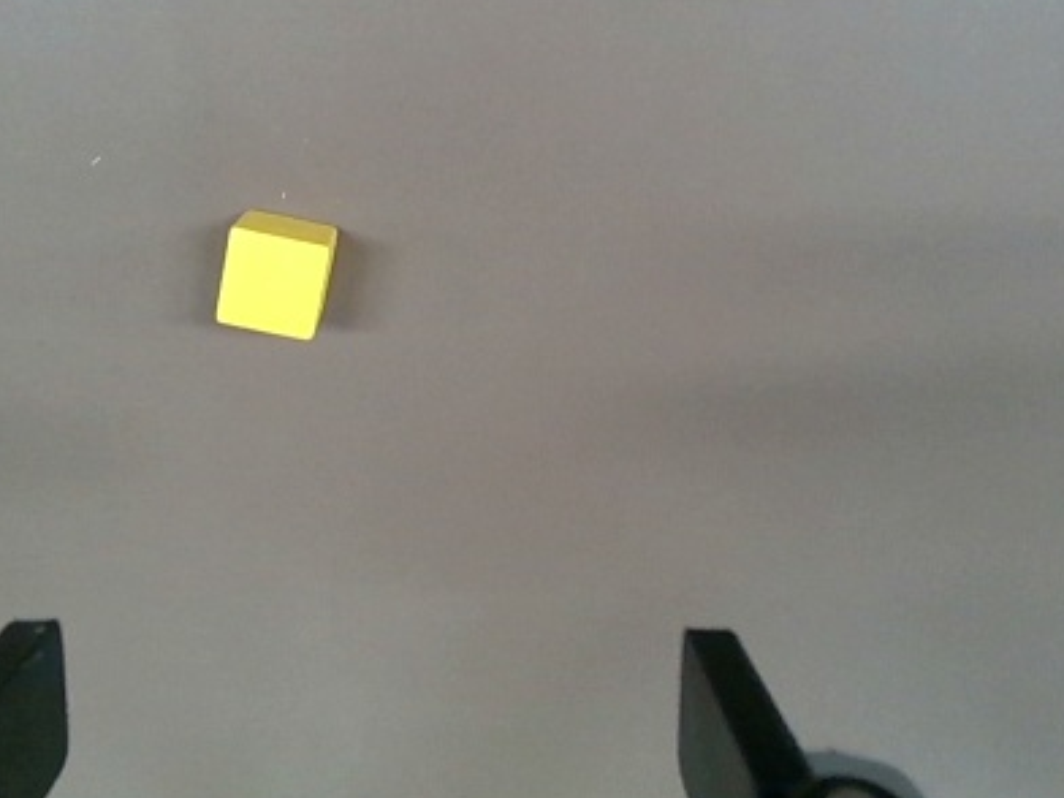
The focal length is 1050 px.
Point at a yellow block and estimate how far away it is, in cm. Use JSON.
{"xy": [278, 256], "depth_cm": 51.3}
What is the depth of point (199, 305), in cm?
57.0
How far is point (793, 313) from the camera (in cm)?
57.4
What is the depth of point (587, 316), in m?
0.573
